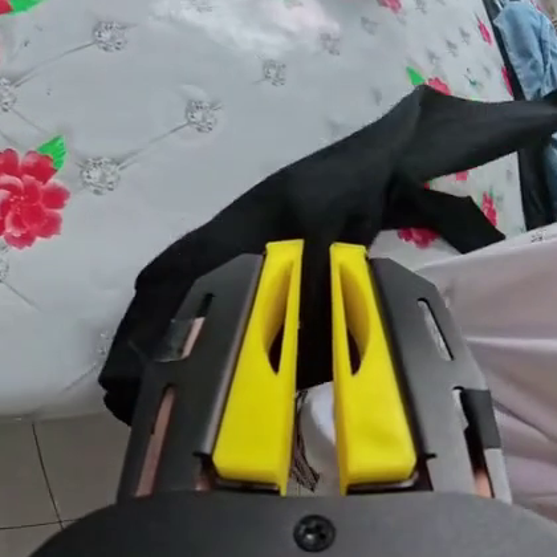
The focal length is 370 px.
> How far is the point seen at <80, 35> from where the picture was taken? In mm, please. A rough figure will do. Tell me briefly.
Roughly 258 millimetres from the viewpoint.
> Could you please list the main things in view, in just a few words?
Yellow gripper fingers, black cloth, flower-patterned covering, pale fabric, tiled floor
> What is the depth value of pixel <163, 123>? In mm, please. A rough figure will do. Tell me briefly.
308 millimetres.
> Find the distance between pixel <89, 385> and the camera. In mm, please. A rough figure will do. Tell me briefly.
The depth is 268 millimetres.
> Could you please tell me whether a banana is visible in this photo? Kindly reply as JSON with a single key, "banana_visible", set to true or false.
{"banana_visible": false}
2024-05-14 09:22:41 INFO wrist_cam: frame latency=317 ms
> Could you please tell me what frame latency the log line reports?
The log line reports a frame latency of 317 ms.
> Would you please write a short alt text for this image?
Gripper reaching toward dark fabric on a floral surface
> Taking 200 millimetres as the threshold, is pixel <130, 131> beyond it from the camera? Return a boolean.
True
